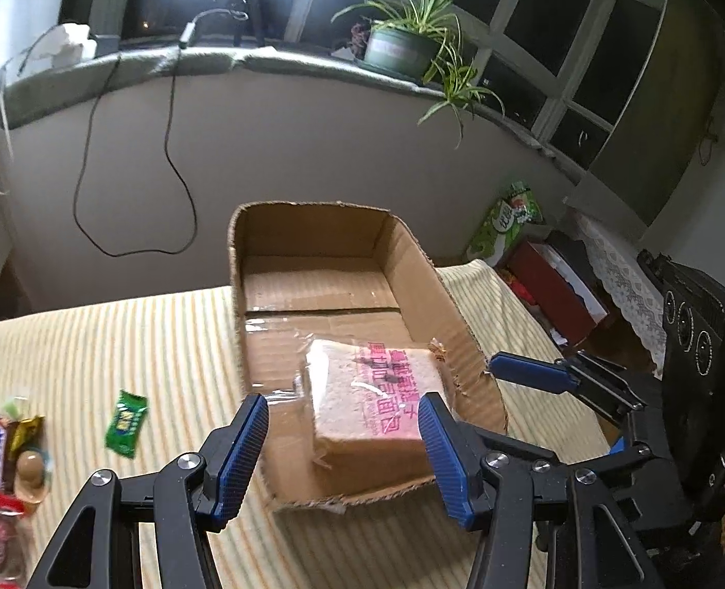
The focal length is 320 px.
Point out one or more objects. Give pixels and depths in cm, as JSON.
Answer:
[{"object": "red box", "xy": [557, 289], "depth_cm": 74.7}, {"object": "open cardboard box", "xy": [403, 263], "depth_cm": 32.4}, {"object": "green candy packet", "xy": [126, 421], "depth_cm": 16.2}, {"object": "striped cloth", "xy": [351, 567], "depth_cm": 15.0}, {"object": "green bag", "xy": [506, 222], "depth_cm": 80.8}, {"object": "potted plant", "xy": [403, 47], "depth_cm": 46.7}]

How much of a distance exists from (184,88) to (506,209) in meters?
0.805

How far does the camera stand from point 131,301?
23.3 centimetres

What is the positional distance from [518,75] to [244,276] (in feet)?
6.026

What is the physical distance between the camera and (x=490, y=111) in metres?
0.614

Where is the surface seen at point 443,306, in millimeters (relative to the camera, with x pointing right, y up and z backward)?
(72, -10, -273)

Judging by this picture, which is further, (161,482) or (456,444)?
(456,444)

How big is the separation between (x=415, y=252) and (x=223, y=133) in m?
0.372

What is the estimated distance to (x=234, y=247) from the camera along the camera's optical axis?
0.235 metres

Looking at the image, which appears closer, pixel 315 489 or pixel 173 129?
pixel 315 489

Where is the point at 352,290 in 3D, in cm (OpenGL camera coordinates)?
(-1.0, 0.4, -32.1)

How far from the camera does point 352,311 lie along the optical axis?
0.996 feet

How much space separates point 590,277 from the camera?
926mm

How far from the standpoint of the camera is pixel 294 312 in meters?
0.281

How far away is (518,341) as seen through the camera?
363 mm

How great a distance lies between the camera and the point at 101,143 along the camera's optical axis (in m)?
0.323

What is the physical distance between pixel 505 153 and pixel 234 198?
25.78 inches

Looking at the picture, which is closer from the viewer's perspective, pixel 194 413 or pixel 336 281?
pixel 194 413
